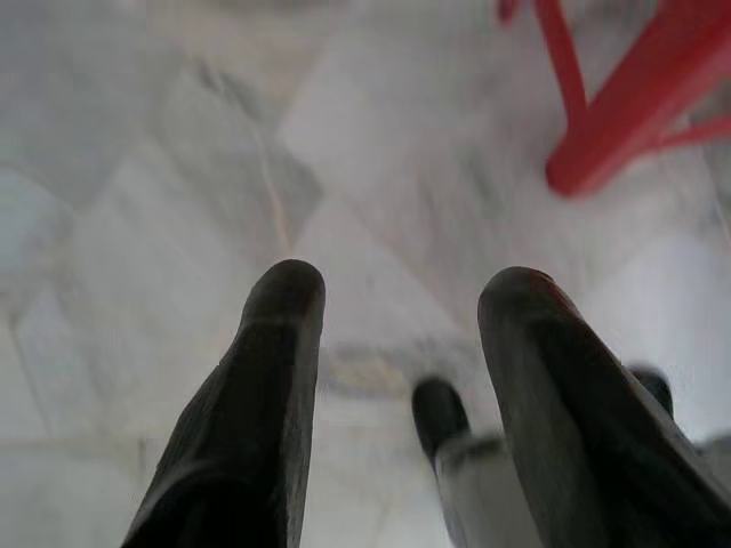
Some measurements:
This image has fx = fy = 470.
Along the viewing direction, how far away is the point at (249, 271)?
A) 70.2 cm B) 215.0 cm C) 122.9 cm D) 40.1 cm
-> A) 70.2 cm
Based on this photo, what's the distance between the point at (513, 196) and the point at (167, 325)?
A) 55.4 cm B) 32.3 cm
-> A) 55.4 cm
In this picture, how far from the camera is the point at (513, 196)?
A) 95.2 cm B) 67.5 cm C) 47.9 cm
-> B) 67.5 cm
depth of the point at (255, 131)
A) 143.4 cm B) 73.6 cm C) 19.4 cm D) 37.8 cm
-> B) 73.6 cm
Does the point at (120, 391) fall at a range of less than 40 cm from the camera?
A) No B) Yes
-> A) No
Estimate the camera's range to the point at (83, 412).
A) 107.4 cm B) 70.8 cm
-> B) 70.8 cm
